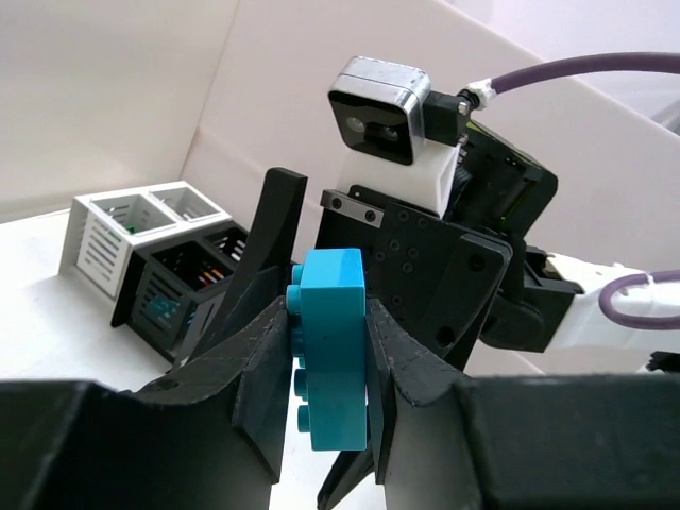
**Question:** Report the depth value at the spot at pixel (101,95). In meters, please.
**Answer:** 0.630 meters

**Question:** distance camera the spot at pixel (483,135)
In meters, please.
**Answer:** 0.237 meters

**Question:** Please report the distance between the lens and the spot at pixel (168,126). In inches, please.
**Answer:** 31.2 inches

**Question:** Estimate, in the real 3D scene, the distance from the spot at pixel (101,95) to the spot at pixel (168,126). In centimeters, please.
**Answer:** 16.7 centimeters

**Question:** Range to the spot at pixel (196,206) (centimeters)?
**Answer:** 66.3 centimeters

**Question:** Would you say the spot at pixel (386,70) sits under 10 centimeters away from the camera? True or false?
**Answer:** False

